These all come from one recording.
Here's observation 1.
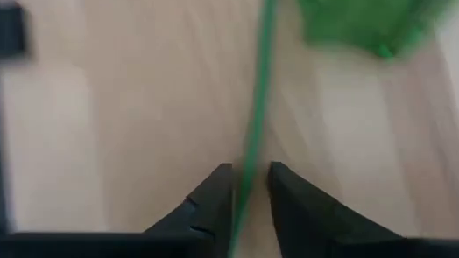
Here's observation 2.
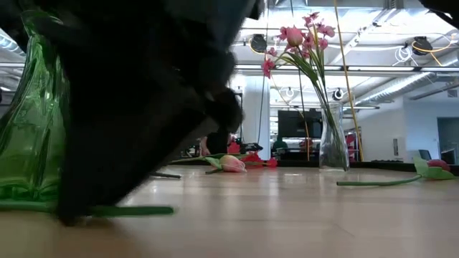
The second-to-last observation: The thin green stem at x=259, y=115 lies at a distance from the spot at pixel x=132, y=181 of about 5 cm.
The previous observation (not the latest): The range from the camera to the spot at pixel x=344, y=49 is 10 cm.
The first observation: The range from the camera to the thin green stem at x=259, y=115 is 10 cm.
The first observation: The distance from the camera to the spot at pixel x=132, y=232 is 11 cm.
